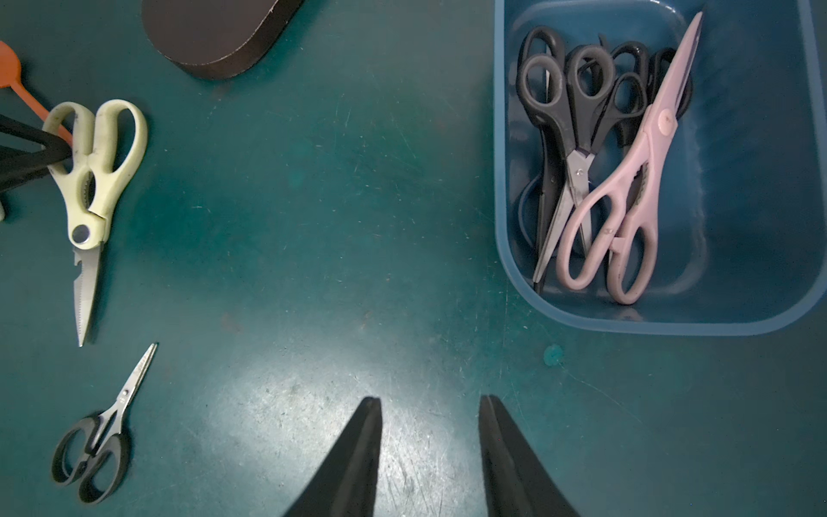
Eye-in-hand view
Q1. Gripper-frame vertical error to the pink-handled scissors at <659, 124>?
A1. 75 mm up.

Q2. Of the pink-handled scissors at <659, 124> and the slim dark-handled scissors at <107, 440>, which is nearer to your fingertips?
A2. The pink-handled scissors.

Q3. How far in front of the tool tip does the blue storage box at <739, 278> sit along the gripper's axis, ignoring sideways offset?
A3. About 93 mm.

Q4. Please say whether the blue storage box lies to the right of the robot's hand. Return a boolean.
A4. True

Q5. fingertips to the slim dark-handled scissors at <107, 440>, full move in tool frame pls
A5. 247 mm left, 135 mm down, 79 mm forward.

